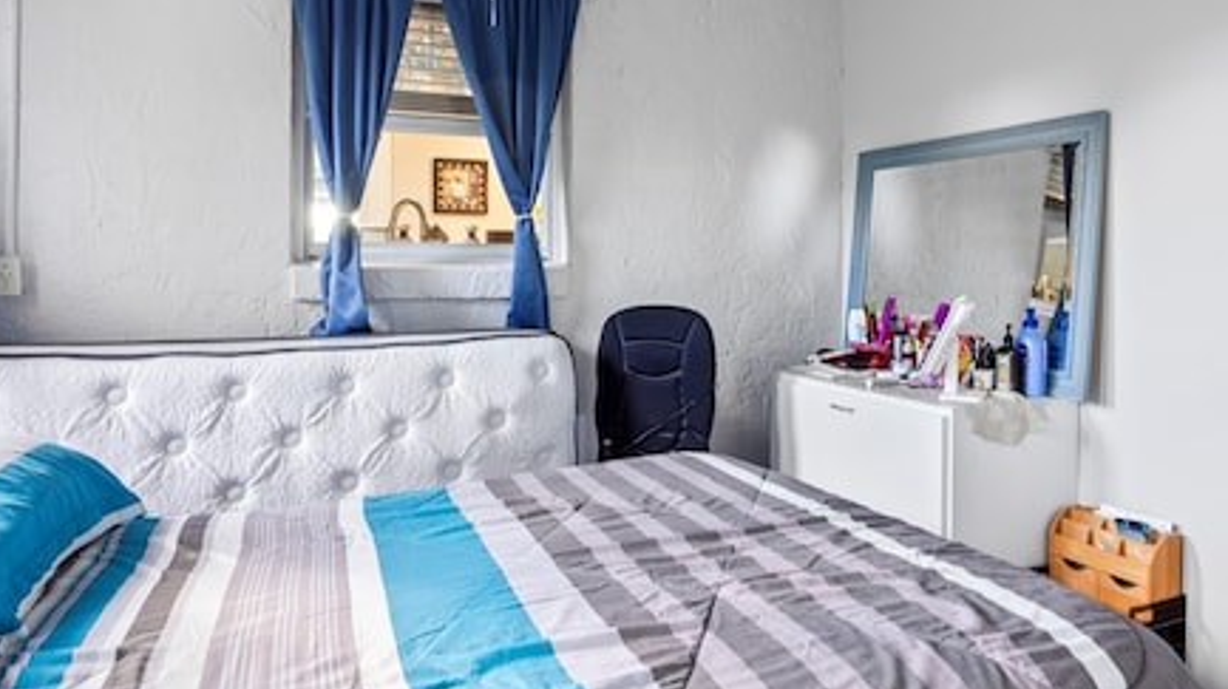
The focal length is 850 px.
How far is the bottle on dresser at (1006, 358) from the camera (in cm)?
269.3
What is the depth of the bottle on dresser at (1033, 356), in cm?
265.7
